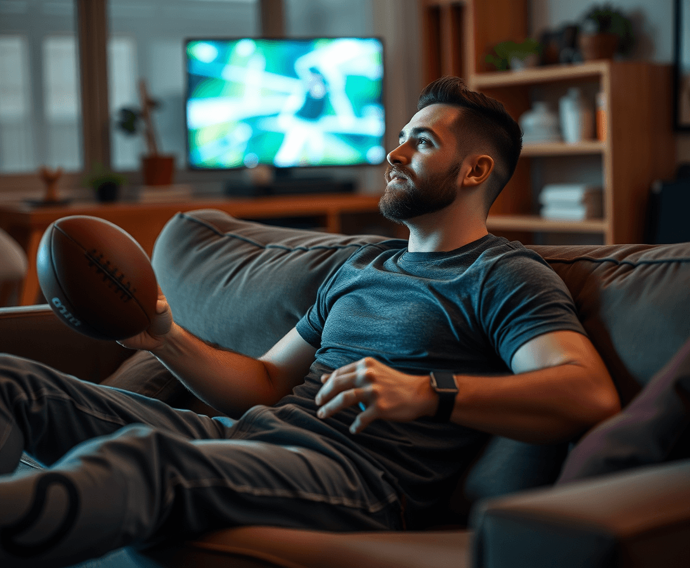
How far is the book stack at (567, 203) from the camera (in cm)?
356.2
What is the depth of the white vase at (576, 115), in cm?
357.0
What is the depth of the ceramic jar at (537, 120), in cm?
370.3
